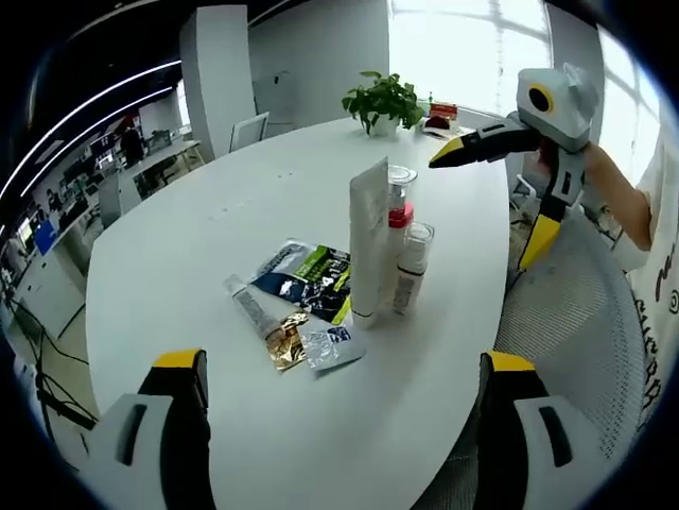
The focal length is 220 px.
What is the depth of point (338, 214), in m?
0.444
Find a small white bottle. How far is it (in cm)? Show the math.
Pixel: (411, 265)
Edge pixels: (397, 265), (424, 271)
Size in the image = sqrt((424 - 397)^2 + (271 - 265)^2) = 28 px
Real size: about 2.7 cm
Distance from the camera = focal length * real size / size in the image = 220 * 2.7 / 28 = 21.2 cm
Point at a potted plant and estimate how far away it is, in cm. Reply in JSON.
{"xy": [385, 105], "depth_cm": 81.6}
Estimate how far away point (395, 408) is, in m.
0.184
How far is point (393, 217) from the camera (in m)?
0.203
